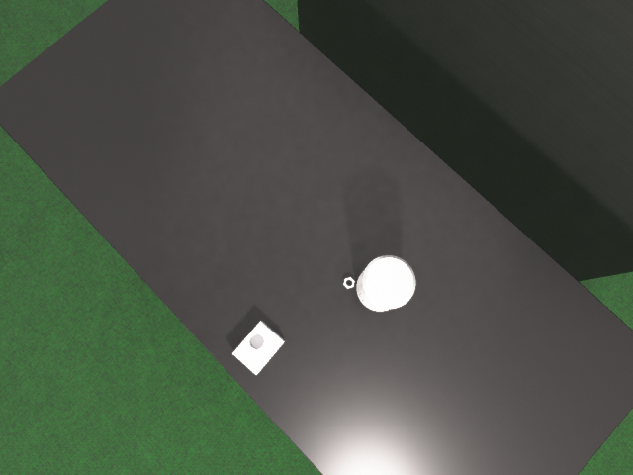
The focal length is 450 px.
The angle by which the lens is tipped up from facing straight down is 11°.
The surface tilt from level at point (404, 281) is 0°.
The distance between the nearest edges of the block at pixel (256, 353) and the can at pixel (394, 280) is 13.6 cm.
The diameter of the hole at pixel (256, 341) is 2.3 cm.
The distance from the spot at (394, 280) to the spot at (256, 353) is 23.9 cm.
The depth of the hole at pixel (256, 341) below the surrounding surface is 2.1 cm.
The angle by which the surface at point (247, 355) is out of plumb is 90°.
